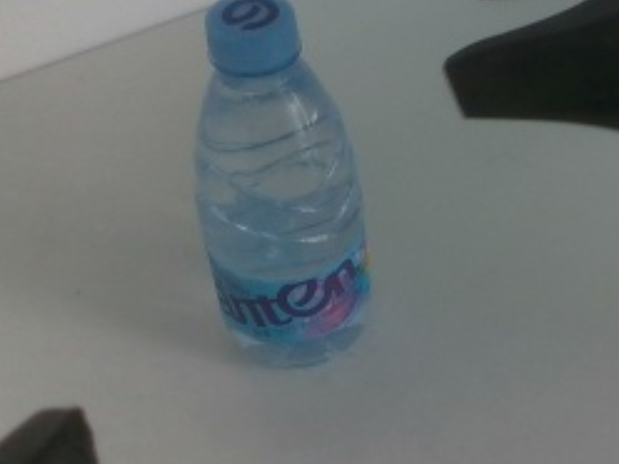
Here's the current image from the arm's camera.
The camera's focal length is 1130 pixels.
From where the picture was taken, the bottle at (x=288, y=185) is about 415 millimeters away.
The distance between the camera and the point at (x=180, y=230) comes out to 550 millimeters.
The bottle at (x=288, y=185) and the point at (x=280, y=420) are 105 millimeters apart.
